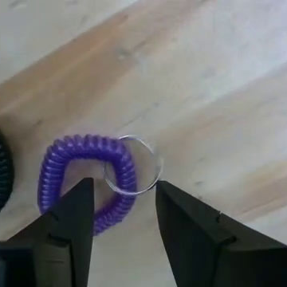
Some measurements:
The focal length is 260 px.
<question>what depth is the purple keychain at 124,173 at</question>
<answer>102 millimeters</answer>
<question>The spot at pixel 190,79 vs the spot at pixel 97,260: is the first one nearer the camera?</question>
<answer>Yes</answer>
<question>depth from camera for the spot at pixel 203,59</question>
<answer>97 millimeters</answer>
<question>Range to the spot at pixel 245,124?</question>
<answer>117 millimeters</answer>
